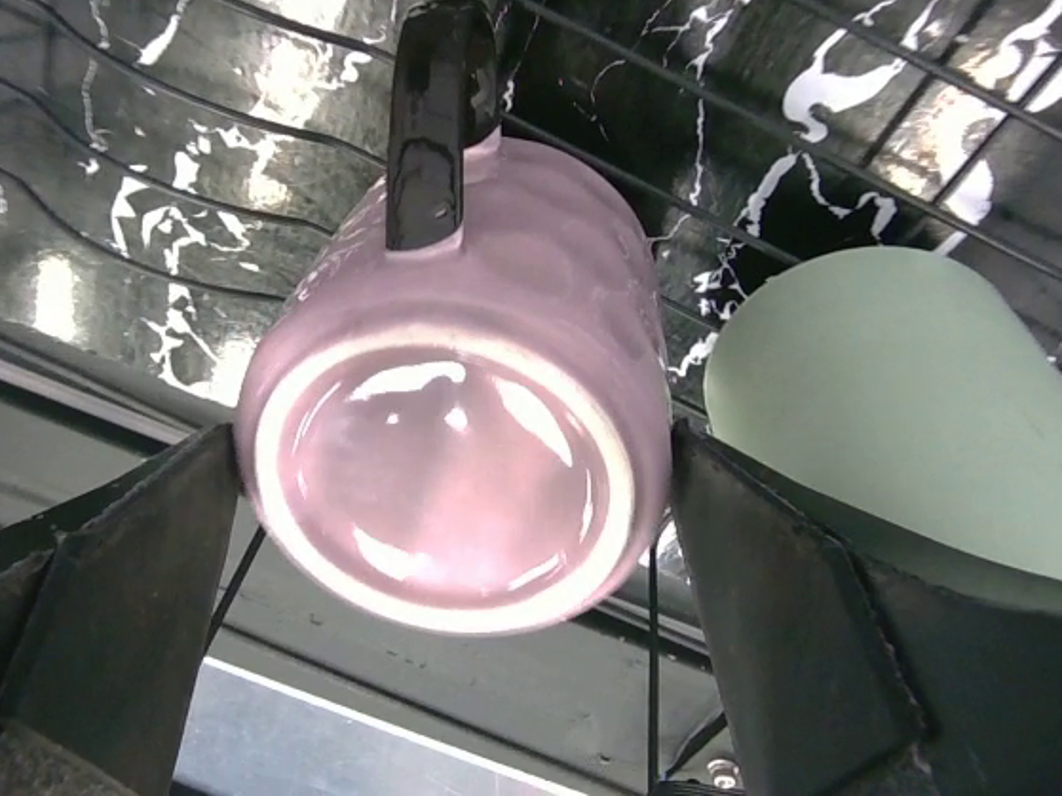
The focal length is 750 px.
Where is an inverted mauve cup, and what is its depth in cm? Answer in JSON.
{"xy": [455, 398], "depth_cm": 12.5}
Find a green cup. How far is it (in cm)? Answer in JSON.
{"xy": [891, 416], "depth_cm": 14.2}
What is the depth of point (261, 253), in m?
0.245
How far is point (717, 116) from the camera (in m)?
0.198
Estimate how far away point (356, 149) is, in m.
0.219
